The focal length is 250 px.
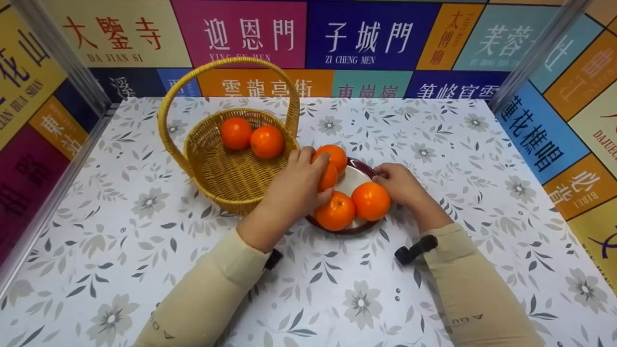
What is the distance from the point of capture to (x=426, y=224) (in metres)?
0.453

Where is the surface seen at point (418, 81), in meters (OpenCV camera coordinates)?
(0.346, -0.286, 0.755)

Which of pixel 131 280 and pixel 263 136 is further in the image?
pixel 263 136

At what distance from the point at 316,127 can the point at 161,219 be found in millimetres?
440

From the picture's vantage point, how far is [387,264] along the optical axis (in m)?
0.491

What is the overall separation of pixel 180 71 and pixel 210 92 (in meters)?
0.094

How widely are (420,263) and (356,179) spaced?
21.8 cm

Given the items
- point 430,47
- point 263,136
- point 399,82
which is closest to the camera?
point 263,136

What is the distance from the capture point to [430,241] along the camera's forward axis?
0.442 meters

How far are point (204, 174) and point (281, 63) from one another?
1.199ft

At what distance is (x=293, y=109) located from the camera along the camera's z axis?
1.718 feet

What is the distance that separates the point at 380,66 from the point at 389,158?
270 mm

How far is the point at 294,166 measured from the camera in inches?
16.39

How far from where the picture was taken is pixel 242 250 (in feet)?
1.144

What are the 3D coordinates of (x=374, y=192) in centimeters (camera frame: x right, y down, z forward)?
(14.1, 2.9, 49.6)

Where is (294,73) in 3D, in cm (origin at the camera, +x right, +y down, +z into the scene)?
(-2.1, -29.5, 72.1)

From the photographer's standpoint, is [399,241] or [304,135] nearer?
[399,241]

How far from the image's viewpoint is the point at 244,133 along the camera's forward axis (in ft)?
1.937

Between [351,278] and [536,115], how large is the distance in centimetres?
68.9

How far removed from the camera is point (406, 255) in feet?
1.555

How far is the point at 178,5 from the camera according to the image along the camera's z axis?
0.583 metres

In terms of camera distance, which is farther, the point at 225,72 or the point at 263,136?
the point at 225,72

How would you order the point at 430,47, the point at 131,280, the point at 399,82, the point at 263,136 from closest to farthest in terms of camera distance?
1. the point at 131,280
2. the point at 263,136
3. the point at 430,47
4. the point at 399,82
